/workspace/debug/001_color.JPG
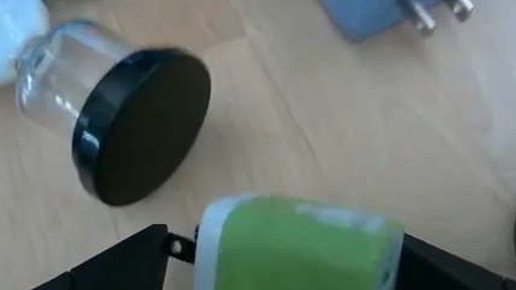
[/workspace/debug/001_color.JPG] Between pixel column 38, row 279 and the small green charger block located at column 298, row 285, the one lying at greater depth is pixel column 38, row 279.
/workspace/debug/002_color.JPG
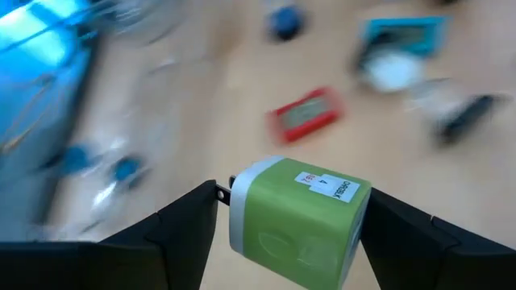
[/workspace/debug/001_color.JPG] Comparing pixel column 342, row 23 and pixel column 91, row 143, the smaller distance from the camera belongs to pixel column 91, row 143.
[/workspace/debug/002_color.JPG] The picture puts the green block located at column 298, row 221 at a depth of 73mm.
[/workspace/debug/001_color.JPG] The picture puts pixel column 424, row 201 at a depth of 118mm.
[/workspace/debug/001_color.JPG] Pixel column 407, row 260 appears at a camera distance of 90mm.
